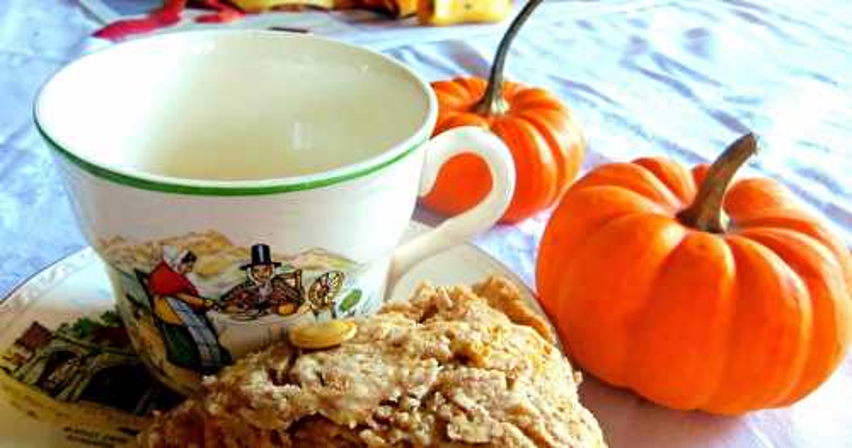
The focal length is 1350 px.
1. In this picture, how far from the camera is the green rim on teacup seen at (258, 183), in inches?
11.4 in.
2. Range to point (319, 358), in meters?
0.300 m.
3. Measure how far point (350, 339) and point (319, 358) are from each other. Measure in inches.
0.4 in.
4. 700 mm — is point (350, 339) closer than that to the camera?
Yes.
